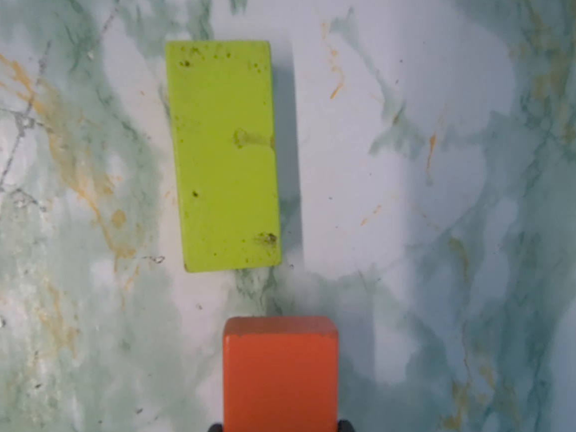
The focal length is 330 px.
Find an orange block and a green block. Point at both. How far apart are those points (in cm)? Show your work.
Orange block: pixel (279, 373), depth: about 8.1 cm
Green block: pixel (224, 156), depth: about 9.5 cm
Gap across the image: about 5.5 cm
Depth gap = 9.5 - 8.1 = 1.4 cm
Total distance = sqrt(gap across the image^2 + depth gap^2) = sqrt(5.5^2 + 1.4^2) = 5.7 cm
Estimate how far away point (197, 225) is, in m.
0.10
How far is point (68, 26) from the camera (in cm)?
10.0
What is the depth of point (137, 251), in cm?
10.9
